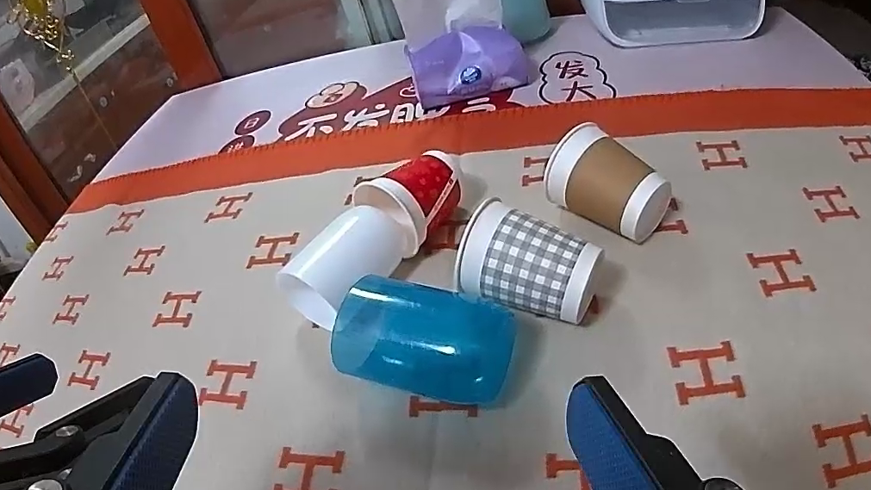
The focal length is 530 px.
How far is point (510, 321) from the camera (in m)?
0.320
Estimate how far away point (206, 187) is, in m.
0.654
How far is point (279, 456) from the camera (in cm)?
34.4
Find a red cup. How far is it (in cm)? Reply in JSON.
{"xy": [418, 193], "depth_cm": 42.4}
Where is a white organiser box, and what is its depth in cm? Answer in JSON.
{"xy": [671, 2], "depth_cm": 57.0}
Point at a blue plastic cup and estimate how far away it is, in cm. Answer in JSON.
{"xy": [437, 344], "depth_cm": 31.4}
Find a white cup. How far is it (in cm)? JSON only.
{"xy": [360, 243], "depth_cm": 40.9}
